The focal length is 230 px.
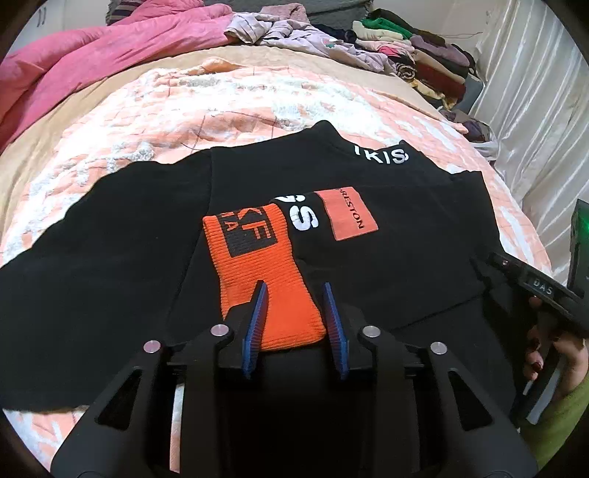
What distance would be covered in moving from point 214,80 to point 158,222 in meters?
0.292

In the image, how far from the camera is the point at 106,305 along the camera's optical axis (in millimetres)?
88

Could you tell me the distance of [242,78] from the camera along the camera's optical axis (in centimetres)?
32.9

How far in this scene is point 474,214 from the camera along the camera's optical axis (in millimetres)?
225

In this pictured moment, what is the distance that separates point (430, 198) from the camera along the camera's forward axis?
0.719 feet

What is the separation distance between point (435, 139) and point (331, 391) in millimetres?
501

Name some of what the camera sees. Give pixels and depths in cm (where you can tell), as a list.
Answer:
- orange ribbed cuff (265, 279)
- black sweatshirt (387, 265): 15.5 cm
- pink quilt (92, 62)

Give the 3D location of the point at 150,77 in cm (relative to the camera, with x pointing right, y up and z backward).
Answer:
(-27.2, 29.8, -28.3)

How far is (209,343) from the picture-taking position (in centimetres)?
6.4

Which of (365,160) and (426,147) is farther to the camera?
(426,147)

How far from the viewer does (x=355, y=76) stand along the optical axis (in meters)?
0.559

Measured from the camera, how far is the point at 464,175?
0.847 ft

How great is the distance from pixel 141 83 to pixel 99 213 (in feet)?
1.084

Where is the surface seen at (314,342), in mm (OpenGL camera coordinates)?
(10, -57, -109)

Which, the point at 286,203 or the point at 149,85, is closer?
the point at 286,203

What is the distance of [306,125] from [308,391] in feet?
0.875

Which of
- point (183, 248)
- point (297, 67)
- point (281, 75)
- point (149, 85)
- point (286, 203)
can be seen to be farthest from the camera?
point (297, 67)

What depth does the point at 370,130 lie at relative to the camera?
0.994 feet
